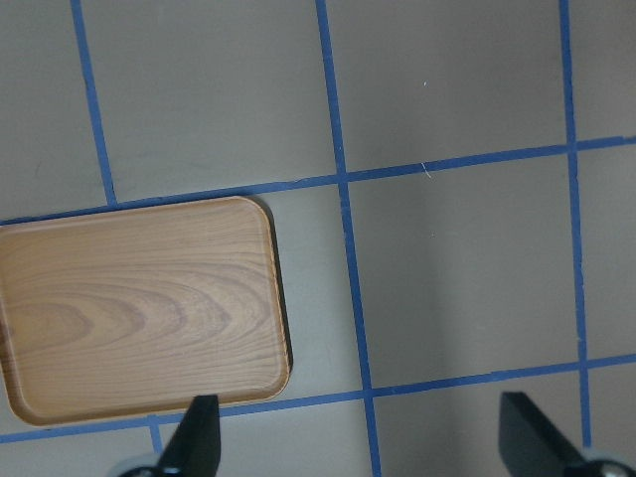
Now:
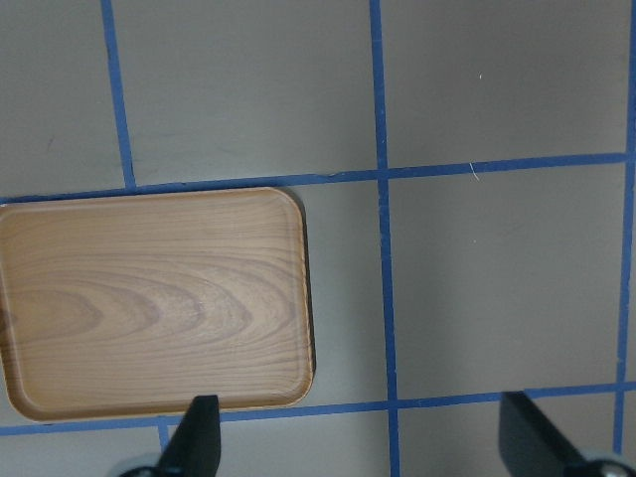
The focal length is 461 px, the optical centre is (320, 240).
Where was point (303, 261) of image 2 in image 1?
[273, 263]
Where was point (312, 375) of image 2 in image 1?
[289, 369]
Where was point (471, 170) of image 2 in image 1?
[423, 169]
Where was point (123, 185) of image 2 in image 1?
[106, 202]
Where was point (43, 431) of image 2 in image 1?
[43, 436]
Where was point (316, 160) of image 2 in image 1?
[280, 169]
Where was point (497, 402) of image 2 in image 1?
[467, 386]
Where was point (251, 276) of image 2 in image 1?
[227, 280]
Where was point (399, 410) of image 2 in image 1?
[375, 399]
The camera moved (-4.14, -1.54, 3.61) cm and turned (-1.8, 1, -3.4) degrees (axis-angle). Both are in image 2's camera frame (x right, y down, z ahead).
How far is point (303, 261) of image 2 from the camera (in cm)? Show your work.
Same point in image 1: (273, 263)
Lens distortion: small
Corrected for the turn = (273, 263) rotated by (1.8, -1, 3.4) degrees = (264, 245)
Disparity in x = 264 - 303 = -39 px
Pixels from centre = 264 - 320 = -56 px
Depth = (focal length * move right - pixels from centre * move ahead) / disparity = (461 * (-4.14) - (-56) * 3.61) / (-39) = (-1908.54 - (-202.16)) / (-39) = -1706.38 / (-39) = 43.8 cm
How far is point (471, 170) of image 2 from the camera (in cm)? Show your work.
Same point in image 1: (423, 169)
Lens distortion: small
Corrected for the turn = (423, 169) rotated by (1.8, -1, 3.4) degrees = (420, 160)
Disparity in x = 420 - 471 = -51 px
Pixels from centre = 420 - 320 = 100 px
Depth = (focal length * move right - pixels from centre * move ahead) / disparity = (461 * (-4.14) - 100 * 3.61) / (-51) = (-1908.54 - 361) / (-51) = -2269.54 / (-51) = 44.5 cm
